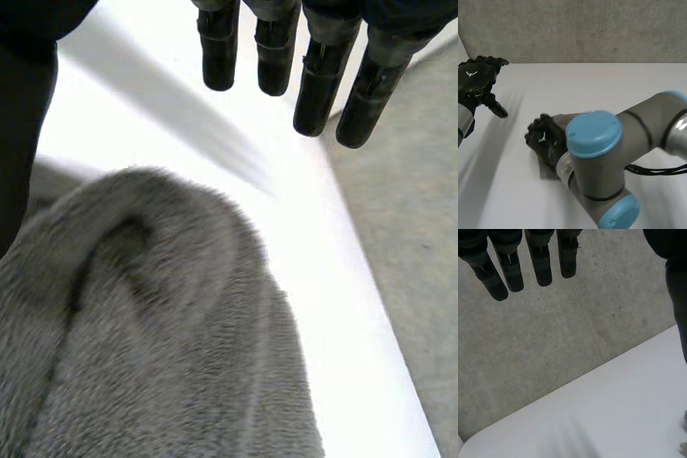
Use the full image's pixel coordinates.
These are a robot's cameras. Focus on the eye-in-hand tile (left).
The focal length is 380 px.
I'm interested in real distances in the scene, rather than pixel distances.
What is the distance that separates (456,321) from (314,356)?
35.2cm

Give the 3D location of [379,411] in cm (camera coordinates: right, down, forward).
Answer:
(17.6, 21.5, 45.5)

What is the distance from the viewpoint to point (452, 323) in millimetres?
614

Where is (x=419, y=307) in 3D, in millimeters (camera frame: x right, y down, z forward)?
(317, 130, 651)

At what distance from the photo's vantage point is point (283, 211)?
1.638 feet

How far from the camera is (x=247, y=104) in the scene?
0.595 m

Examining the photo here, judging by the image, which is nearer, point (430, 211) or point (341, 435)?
point (341, 435)

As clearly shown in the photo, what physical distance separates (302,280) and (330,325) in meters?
0.063

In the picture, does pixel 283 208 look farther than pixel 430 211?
No

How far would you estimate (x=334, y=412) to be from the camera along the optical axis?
36.8cm

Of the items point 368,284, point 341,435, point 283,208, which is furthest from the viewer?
point 368,284

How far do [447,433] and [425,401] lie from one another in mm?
47

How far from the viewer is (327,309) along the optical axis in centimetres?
46.9

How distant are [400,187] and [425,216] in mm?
76

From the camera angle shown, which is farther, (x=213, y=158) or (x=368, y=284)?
(x=368, y=284)

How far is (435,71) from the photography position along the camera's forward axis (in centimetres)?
76.2

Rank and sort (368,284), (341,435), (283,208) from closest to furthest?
(341,435) < (283,208) < (368,284)

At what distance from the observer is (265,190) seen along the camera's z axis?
48.6cm

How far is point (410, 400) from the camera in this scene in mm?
571

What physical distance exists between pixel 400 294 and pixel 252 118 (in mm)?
396

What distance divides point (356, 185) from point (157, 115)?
52.7cm

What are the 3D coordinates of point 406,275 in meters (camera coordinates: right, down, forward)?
(0.308, 0.081, 0.679)

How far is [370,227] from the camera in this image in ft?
2.440
